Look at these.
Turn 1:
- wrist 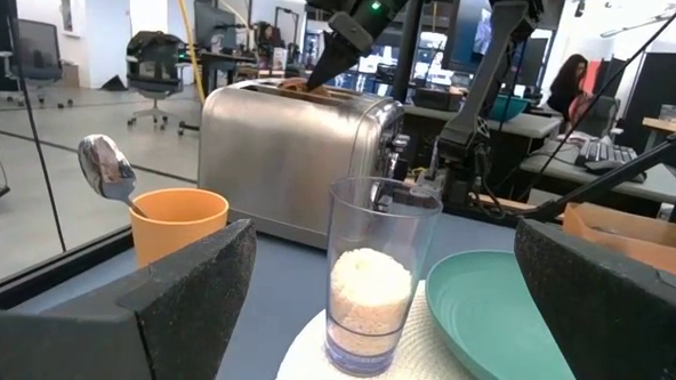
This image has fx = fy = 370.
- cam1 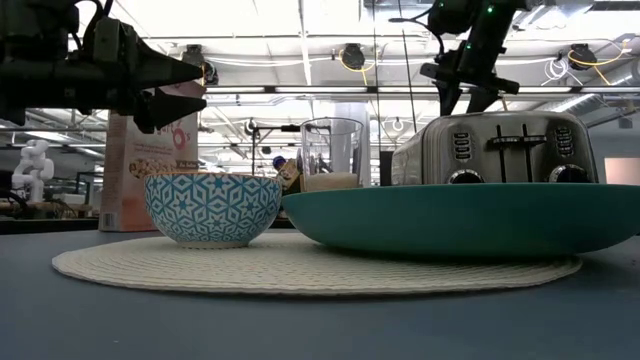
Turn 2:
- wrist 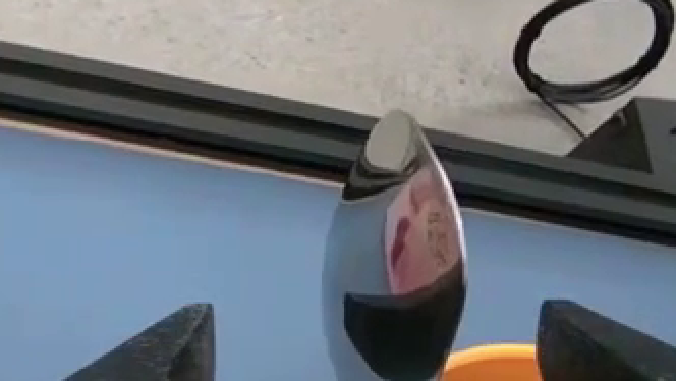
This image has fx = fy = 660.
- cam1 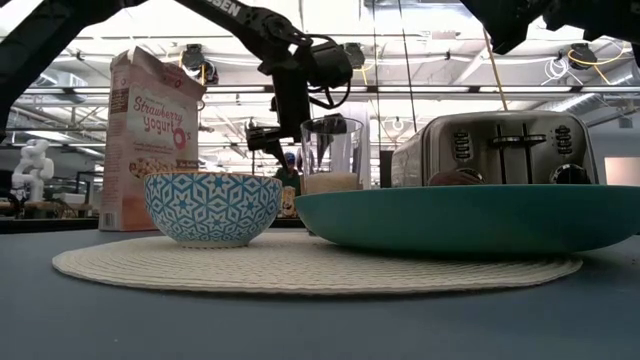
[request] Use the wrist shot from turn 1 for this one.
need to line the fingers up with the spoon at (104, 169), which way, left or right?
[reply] Pretty sure it's left.
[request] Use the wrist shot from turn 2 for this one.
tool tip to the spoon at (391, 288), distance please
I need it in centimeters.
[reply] I'd put it at 3.1 cm.
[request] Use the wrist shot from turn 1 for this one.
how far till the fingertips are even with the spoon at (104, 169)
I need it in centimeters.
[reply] 17.1 cm or so.
